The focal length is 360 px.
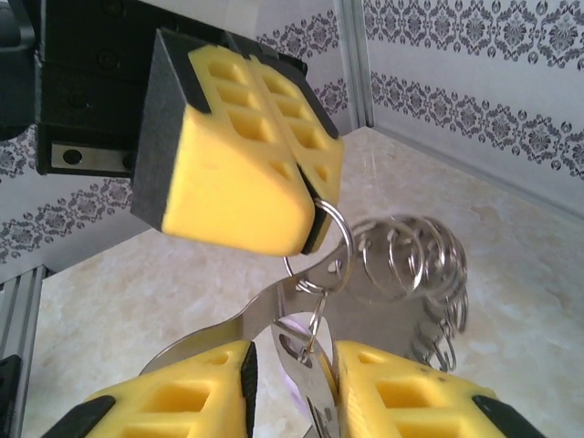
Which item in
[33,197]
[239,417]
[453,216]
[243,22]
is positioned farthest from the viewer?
[33,197]

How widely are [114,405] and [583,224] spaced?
574 mm

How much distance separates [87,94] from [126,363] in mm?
427

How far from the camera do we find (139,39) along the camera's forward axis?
0.113 meters

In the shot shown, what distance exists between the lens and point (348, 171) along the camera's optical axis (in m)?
0.673

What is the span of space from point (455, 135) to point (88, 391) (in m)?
0.668

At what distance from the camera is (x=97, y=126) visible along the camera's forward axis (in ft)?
0.403

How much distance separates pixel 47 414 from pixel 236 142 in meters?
0.502

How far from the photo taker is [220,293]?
1.672ft

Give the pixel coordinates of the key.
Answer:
(306,360)

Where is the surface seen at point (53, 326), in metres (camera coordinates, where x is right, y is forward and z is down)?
(-0.360, 0.536, 0.156)

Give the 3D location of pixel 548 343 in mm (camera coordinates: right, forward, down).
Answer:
(253, 350, 119)

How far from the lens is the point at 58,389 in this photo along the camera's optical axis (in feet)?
1.465

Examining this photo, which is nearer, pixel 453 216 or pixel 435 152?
pixel 453 216

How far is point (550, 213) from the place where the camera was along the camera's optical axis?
1.561ft

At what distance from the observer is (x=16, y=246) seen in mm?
637

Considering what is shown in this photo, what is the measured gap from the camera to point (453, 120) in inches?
24.05

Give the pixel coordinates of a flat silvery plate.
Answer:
(402, 301)

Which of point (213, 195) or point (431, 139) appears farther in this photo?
point (431, 139)
